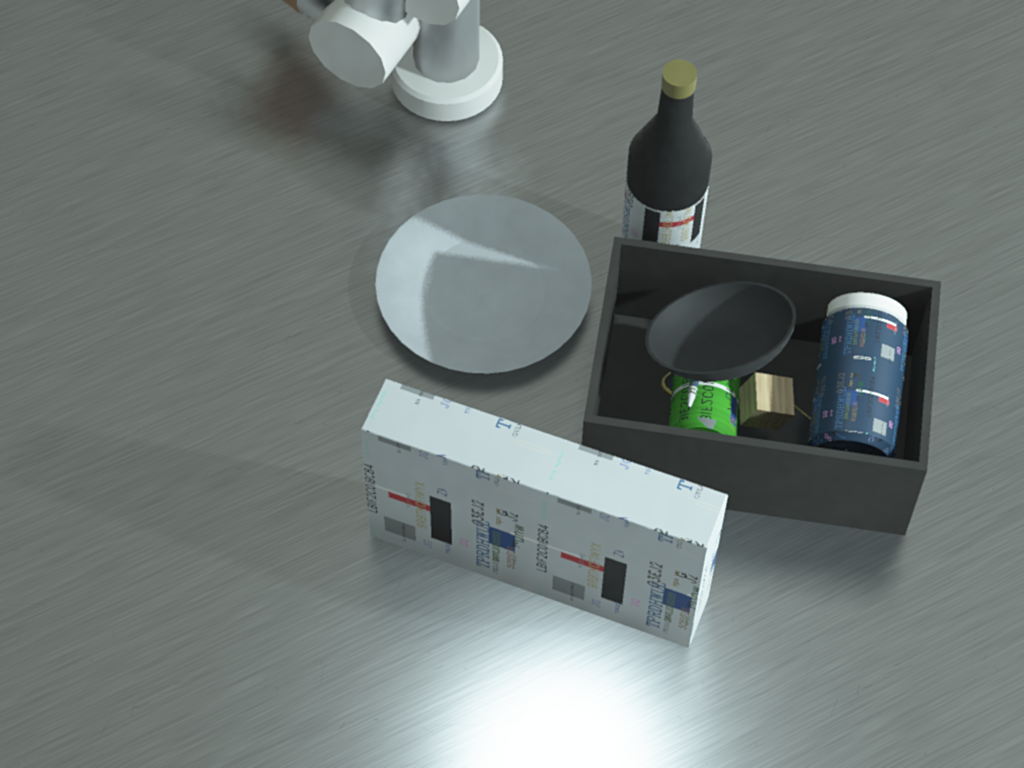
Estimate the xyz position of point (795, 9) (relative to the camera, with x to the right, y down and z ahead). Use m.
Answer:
(0.298, -0.394, 2.376)

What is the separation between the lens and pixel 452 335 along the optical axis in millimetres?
2152

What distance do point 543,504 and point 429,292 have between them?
1.236ft

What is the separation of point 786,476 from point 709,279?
21.3cm

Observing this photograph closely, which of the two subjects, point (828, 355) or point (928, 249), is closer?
point (828, 355)

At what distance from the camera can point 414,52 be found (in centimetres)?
227.0

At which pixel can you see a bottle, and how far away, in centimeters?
[668,167], 200.9 centimeters

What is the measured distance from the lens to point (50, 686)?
1.963 meters

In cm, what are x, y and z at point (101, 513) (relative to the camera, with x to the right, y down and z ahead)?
(-37.3, 11.8, 205.2)

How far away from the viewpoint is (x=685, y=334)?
2.058 meters

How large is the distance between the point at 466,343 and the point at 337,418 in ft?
0.472

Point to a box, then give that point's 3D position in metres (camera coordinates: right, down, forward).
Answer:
(540, 512), at (0.024, 0.107, 1.883)

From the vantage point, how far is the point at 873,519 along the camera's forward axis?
6.672 feet

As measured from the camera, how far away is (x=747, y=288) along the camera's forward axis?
2058 mm

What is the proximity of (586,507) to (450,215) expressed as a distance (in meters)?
0.471

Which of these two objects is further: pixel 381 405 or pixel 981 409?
pixel 981 409

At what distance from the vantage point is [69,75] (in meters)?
2.319

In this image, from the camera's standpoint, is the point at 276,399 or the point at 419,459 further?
the point at 276,399

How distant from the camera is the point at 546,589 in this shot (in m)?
1.998
